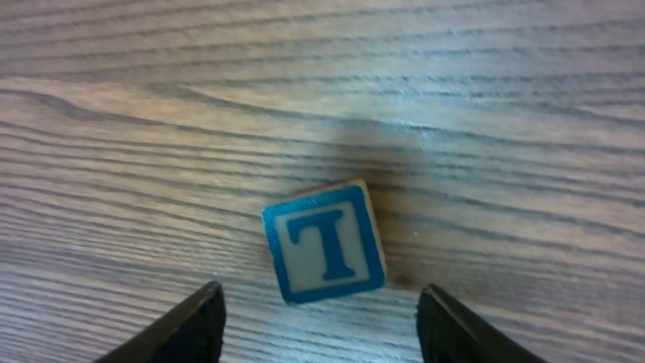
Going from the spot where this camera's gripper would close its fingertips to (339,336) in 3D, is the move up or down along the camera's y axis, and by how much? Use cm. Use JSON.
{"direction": "down", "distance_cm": 2.4}

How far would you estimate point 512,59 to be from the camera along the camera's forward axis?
0.356ft

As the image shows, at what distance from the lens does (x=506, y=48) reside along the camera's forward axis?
10.9 cm

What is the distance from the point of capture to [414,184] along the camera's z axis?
4.54 inches

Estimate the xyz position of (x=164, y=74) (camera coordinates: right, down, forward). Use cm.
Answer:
(-6.2, -4.2, 12.9)

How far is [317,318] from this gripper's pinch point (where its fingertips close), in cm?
3.3

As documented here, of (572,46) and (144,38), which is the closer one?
(572,46)

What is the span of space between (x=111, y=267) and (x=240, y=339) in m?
0.063

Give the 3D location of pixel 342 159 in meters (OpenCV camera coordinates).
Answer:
(0.008, -0.007, 0.119)

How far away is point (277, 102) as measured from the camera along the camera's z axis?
0.401 ft

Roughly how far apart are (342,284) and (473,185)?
59mm

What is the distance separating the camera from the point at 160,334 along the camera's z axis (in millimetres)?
64

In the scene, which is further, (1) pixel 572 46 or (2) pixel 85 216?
(2) pixel 85 216

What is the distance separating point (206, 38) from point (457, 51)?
93 mm

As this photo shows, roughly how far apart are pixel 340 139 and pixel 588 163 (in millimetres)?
82

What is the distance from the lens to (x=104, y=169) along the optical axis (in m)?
0.135

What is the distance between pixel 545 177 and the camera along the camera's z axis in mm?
108

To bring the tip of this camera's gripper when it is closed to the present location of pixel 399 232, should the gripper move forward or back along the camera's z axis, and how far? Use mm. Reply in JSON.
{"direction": "forward", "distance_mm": 22}

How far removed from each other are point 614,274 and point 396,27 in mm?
110

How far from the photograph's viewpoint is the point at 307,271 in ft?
0.294

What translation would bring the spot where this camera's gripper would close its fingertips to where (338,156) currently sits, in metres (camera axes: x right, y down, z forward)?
(0.007, -0.043, 0.025)

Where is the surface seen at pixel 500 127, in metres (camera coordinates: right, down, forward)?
(0.061, -0.018, 0.110)

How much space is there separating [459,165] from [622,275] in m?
0.063

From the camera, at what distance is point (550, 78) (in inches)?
4.21

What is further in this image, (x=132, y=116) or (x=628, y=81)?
(x=132, y=116)
